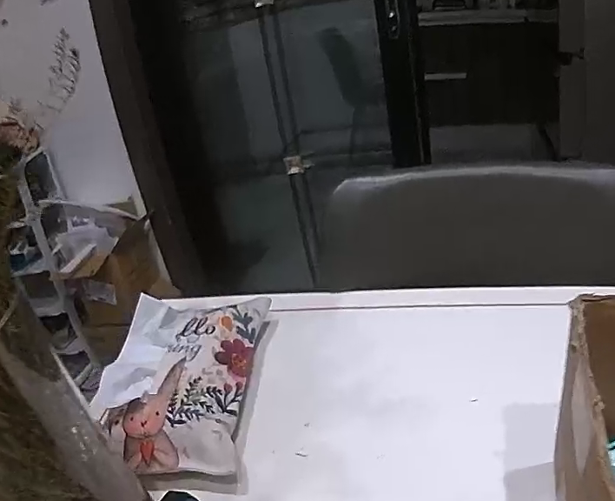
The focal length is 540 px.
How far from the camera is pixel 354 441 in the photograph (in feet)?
1.360

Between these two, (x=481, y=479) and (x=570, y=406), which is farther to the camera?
(x=481, y=479)

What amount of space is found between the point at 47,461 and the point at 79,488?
0.028 metres

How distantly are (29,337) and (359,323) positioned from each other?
380 mm

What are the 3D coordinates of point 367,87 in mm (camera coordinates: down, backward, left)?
(-452, -1425, -149)

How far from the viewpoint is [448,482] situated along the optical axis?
35.7 centimetres

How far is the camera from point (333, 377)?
1.606ft

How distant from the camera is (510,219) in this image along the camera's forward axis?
1.831 feet

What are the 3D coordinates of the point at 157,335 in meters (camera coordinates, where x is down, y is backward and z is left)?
(0.076, -0.497, 0.146)

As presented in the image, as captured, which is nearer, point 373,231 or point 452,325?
point 452,325

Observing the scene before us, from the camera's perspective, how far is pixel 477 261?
1.884 feet

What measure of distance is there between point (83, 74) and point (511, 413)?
1.518m

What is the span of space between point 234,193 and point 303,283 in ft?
1.276

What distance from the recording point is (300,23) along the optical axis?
137.3 centimetres

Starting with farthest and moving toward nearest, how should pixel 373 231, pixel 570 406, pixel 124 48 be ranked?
pixel 124 48 → pixel 373 231 → pixel 570 406

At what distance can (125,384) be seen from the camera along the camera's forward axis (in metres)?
0.443

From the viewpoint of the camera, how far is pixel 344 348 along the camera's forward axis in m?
0.524

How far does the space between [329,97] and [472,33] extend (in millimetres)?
1867

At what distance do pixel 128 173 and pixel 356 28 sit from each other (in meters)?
0.790

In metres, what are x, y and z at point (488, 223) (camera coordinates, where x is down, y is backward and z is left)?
(-0.032, -0.567, -0.197)

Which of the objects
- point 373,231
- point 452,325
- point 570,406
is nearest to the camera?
point 570,406

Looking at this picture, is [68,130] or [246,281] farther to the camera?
[246,281]

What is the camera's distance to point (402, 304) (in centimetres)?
56.7
